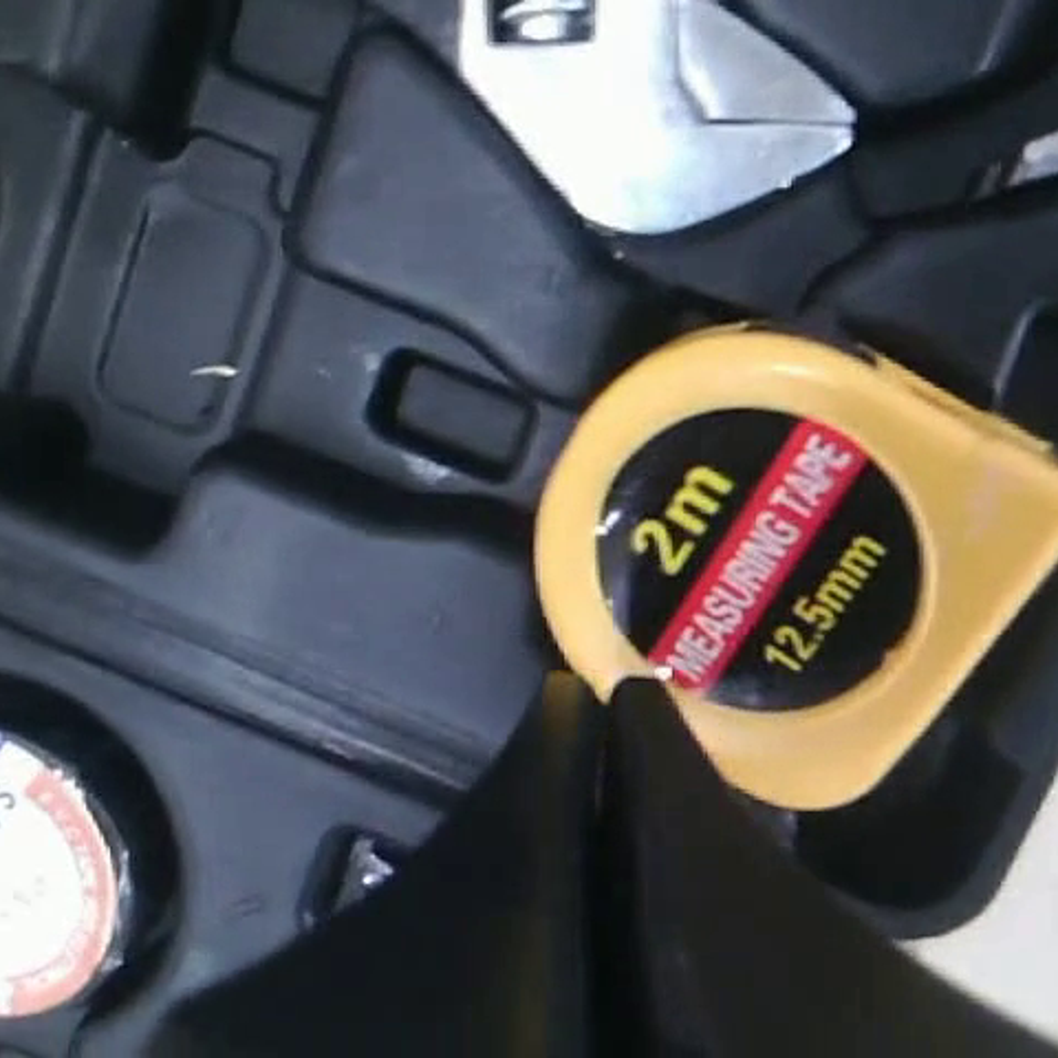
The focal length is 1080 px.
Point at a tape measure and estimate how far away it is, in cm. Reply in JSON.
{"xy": [794, 534], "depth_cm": 14.3}
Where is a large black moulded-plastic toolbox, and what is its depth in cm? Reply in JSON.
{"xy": [247, 336], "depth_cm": 17.8}
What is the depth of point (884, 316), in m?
0.14
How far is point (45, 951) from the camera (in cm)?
17.2
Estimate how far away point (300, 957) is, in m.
0.06
